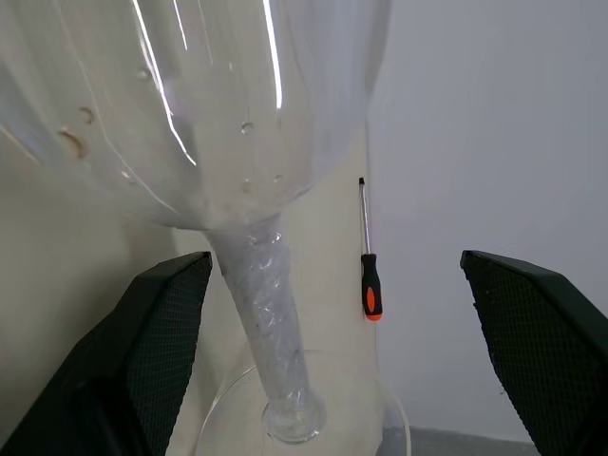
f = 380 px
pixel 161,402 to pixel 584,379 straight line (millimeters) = 74
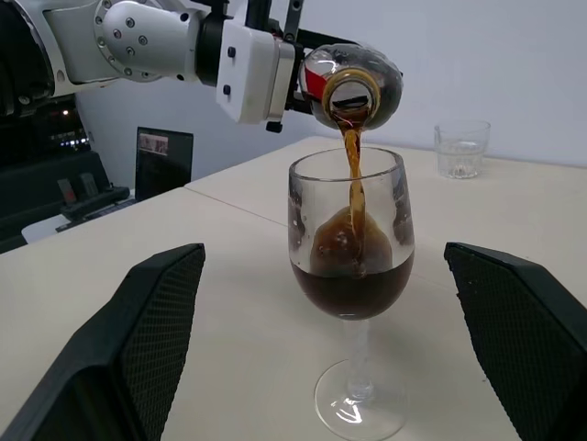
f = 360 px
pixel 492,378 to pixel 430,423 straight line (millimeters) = 194
